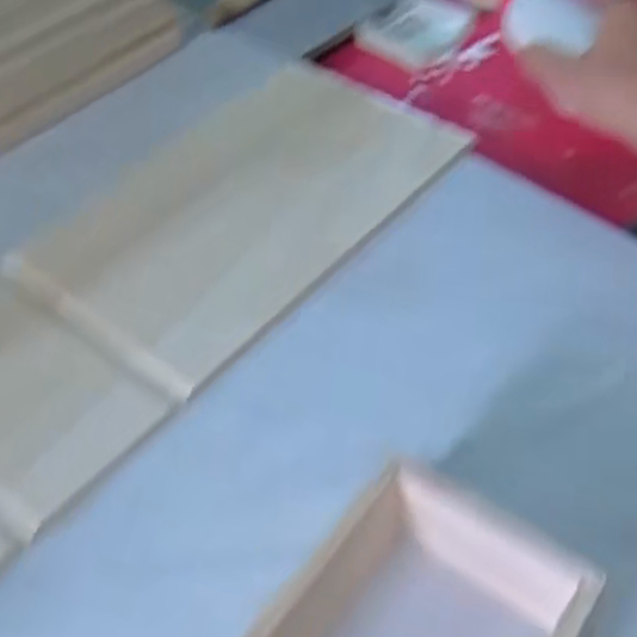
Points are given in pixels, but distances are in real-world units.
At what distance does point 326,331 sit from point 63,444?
14.8cm

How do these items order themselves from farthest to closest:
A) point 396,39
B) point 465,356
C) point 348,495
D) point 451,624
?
point 396,39
point 465,356
point 348,495
point 451,624

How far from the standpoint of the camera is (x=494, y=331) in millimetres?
489

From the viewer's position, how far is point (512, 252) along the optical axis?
20.83 inches

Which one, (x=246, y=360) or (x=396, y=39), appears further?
(x=396, y=39)

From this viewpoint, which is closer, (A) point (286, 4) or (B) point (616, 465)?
(B) point (616, 465)

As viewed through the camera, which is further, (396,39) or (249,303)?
(396,39)

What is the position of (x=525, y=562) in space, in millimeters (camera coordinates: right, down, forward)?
(83, 97, 360)

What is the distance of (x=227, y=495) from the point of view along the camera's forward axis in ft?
1.472

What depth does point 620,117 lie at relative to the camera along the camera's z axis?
1.652 feet

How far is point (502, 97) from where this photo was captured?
0.687 m

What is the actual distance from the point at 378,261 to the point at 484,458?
0.448 ft

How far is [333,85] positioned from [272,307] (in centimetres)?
21.2

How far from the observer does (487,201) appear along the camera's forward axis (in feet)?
1.833

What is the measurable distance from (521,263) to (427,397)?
4.50 inches

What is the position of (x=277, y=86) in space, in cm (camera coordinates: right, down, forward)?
(-3.2, -17.6, 66.4)

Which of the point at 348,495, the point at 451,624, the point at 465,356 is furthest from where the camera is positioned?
the point at 465,356

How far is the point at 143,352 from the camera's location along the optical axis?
1.638ft

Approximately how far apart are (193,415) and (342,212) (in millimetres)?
171

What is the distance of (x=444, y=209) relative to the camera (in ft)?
1.807

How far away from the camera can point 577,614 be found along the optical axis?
344 mm

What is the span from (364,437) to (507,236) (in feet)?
0.547

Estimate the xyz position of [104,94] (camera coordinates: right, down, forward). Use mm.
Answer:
(-166, -173, 683)
